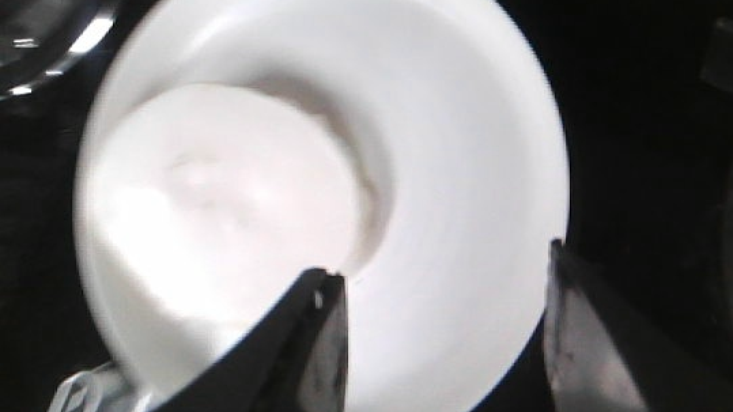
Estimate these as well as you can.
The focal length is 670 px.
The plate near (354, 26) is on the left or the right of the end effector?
Left, I think.
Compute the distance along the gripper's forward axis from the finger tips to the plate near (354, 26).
Around 15.5 cm to go.
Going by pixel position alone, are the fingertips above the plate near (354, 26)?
No.
